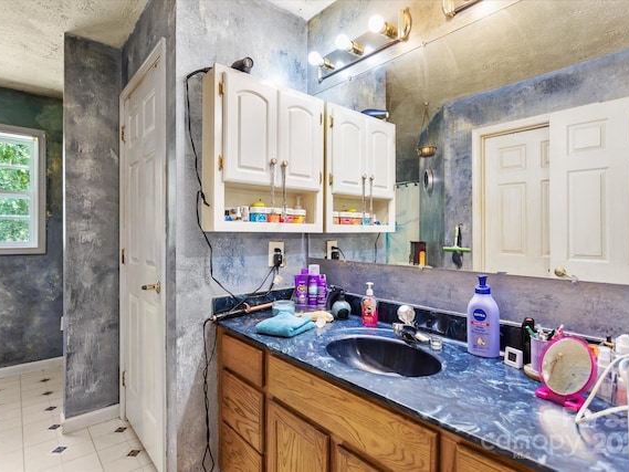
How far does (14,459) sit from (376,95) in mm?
2778

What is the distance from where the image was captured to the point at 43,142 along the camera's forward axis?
10.5 feet

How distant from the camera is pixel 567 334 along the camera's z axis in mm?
1021

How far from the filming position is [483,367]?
3.46 ft

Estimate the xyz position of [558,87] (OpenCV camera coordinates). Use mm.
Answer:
(792, -480, 1093)

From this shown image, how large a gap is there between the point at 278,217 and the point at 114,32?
5.54 ft

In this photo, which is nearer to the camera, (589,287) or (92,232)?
(589,287)

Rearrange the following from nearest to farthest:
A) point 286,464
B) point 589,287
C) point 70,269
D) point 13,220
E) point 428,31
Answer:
point 589,287
point 286,464
point 428,31
point 70,269
point 13,220

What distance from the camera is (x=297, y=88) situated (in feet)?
6.67

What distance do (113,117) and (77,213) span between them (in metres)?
0.69

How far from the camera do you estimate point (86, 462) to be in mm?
1929

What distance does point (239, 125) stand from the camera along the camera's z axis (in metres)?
1.50

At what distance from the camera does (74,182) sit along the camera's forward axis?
88.1 inches

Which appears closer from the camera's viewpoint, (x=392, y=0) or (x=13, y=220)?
(x=392, y=0)

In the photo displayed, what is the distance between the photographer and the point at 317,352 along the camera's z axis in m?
1.21

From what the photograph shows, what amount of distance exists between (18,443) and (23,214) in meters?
2.00

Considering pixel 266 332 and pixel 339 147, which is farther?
pixel 339 147

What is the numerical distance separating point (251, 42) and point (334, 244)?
45.4 inches

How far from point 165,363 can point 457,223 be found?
1.48m

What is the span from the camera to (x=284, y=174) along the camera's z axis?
163 centimetres

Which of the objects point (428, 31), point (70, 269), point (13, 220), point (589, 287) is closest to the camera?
point (589, 287)

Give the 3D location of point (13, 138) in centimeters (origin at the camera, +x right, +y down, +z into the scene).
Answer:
(-268, -87, 313)

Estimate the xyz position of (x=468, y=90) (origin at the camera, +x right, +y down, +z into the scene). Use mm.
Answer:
(607, -576, 1340)
